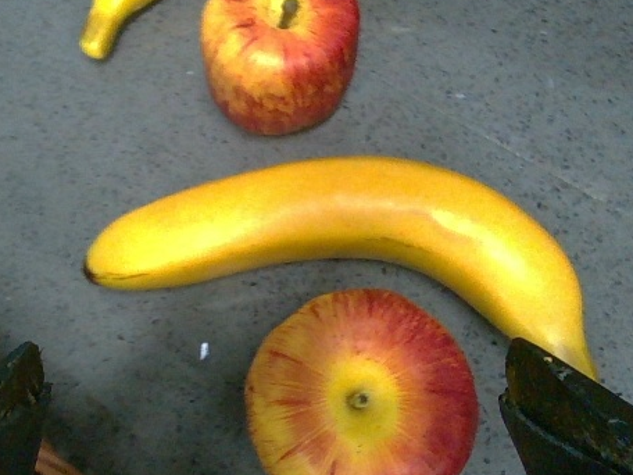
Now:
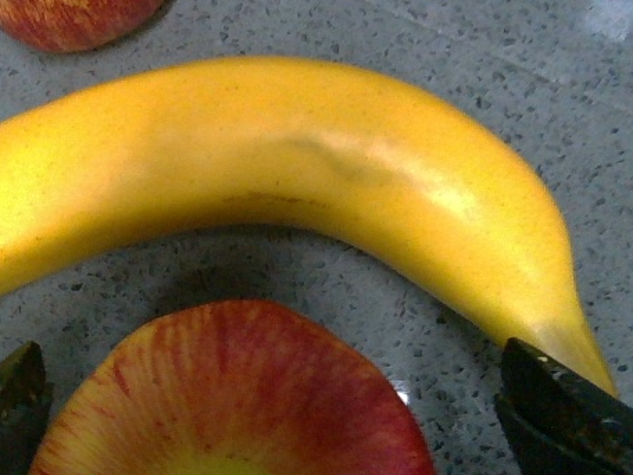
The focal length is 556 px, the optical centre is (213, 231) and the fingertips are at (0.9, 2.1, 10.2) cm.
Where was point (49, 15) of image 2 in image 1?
[267, 115]
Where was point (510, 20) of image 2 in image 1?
[569, 153]
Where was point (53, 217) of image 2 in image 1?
[264, 233]
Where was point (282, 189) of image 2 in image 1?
[403, 238]
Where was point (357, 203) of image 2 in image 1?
[449, 253]
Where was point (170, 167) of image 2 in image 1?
[337, 215]
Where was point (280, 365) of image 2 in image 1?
[399, 318]
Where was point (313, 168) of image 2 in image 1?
[424, 228]
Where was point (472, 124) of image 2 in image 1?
[528, 218]
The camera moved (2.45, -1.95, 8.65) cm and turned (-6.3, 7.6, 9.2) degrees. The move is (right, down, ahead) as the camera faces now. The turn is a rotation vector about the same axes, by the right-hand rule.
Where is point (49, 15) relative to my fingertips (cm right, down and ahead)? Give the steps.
Match in image 1: (267, 115)
Lens distortion: small
Without the rotation = (267, 115) rotated by (6.3, -7.6, -9.2) degrees = (169, 48)
Parallax in x = 169 - 49 = 120 px
Pixels from centre = 169 - 213 = -44 px
Depth = (focal length * move right - pixels from centre * move ahead) / parallax = (556 * 2.45 - (-44) * 8.65) / 120 = (1362.2 - (-380.6)) / 120 = 1742.8 / 120 = 14.5 cm
Right of the camera = (x - centre x) * depth / focal length = (49 - 213) * 14.5 / 556 = -4.3 cm
Down from the camera = (y - centre y) * depth / focal length = (15 - 231) * 14.5 / 556 = -5.6 cm
From the fingertips = (right, down, depth) - fingertips = (-4.3, -5.6, 14.5) - (0.9, 2.1, 10.2) = (-5.2, -7.7, 4.3) cm
Between the fingers? no
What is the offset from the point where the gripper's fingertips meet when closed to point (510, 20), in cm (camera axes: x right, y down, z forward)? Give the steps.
Match in image 1: (569, 153)
Lens distortion: small
Without the rotation = (569, 153) rotated by (6.3, -7.6, -9.2) degrees = (460, 49)
Parallax in x = 460 - 510 = -50 px
Pixels from centre = 460 - 213 = 247 px
Depth = (focal length * move right - pixels from centre * move ahead) / parallax = (556 * 2.45 - 247 * 8.65) / (-50) = (1362.2 - 2136.55) / (-50) = -774.35 / (-50) = 15.5 cm
Right of the camera = (x - centre x) * depth / focal length = (510 - 213) * 15.5 / 556 = 8.3 cm
Down from the camera = (y - centre y) * depth / focal length = (20 - 231) * 15.5 / 556 = -5.9 cm
From the fingertips = (right, down, depth) - fingertips = (8.3, -5.9, 15.5) - (0.9, 2.1, 10.2) = (7.4, -8.0, 5.3) cm
Between the fingers? no
